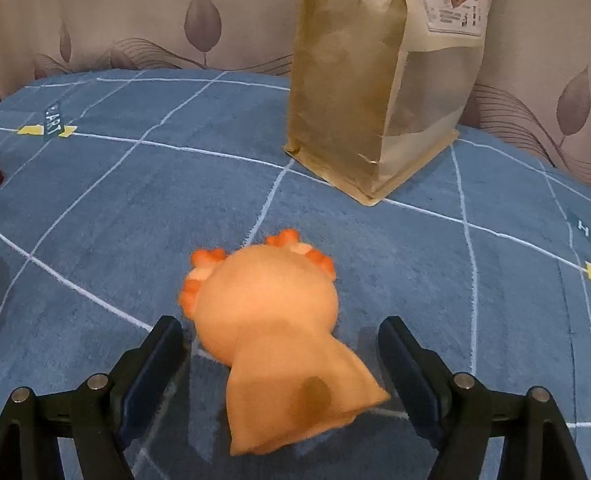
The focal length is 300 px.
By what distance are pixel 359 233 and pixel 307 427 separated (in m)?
0.113

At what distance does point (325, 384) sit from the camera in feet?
0.227

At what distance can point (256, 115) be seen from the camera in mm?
236

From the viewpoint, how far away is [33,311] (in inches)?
4.33

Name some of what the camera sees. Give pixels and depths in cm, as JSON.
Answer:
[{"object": "blue cloth", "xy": [477, 299], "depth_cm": 13.8}, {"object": "orange toy", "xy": [277, 337], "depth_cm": 8.0}, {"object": "brown bag", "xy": [384, 70], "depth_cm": 11.6}]

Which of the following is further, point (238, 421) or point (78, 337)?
point (78, 337)

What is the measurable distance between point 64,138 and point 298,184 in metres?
0.237

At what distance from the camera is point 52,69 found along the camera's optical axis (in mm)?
349

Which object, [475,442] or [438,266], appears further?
[438,266]

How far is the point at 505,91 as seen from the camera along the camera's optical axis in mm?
230

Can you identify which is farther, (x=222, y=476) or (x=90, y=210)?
(x=90, y=210)

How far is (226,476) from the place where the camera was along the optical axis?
8.3 cm

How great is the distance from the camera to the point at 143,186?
175mm

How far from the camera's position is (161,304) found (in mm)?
125

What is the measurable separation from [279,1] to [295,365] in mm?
328

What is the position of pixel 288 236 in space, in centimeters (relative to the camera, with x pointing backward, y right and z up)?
(-12.0, -0.3, 0.1)

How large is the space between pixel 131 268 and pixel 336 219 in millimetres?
114

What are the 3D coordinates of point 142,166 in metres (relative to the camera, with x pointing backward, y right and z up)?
(-0.187, -0.108, 0.052)
